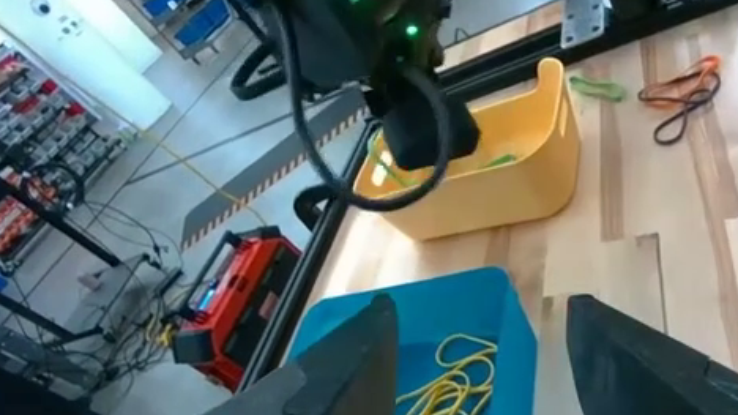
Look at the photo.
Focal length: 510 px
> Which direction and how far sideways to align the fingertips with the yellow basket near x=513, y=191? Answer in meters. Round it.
0.05 to the right
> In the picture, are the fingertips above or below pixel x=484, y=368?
Above
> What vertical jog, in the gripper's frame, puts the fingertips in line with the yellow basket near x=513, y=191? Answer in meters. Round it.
0.06 down
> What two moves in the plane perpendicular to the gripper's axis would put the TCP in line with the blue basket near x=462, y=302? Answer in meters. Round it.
0.01 to the right, 0.12 down
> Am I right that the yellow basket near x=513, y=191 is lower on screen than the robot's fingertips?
Nope
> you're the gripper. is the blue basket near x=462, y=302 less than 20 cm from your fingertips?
Nope
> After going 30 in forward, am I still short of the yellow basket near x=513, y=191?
Nope
